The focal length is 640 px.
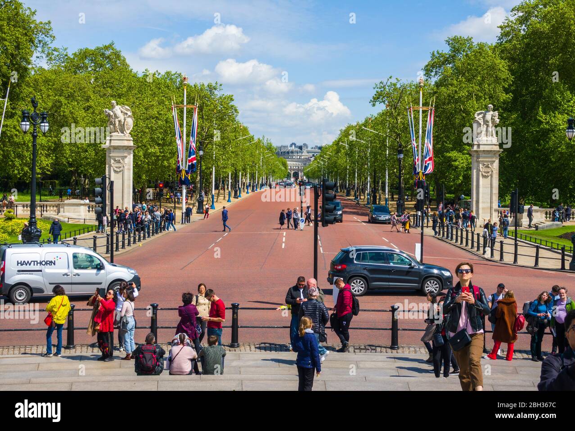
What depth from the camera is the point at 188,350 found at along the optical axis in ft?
34.3

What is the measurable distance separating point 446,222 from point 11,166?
34481mm

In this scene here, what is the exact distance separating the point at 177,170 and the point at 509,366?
42982mm

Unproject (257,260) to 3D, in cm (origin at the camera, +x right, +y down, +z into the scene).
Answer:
(-132, 198, 2809)

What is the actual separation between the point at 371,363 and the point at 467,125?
51674 mm

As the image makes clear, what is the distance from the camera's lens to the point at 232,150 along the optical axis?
7867cm

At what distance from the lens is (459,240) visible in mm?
40347

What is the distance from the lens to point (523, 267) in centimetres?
2836

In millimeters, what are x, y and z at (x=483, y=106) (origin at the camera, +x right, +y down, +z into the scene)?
(18254, -10177, 59777)

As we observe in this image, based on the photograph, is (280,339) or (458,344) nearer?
(458,344)

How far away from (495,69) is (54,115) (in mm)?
43999

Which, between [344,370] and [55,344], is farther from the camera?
[55,344]

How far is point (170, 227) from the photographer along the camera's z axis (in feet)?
149

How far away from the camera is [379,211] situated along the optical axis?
55.5 m

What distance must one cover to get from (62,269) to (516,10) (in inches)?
2502

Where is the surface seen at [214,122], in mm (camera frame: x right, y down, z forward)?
(-7970, -10109, 69975)

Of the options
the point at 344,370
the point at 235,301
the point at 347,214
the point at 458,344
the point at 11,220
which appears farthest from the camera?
the point at 347,214

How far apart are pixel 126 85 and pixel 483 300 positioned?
244ft

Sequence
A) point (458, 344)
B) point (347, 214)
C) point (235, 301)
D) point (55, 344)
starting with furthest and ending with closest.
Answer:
point (347, 214) > point (235, 301) > point (55, 344) > point (458, 344)

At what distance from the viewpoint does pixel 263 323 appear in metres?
15.6

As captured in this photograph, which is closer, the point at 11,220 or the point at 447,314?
the point at 447,314

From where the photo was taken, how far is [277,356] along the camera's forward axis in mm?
12437
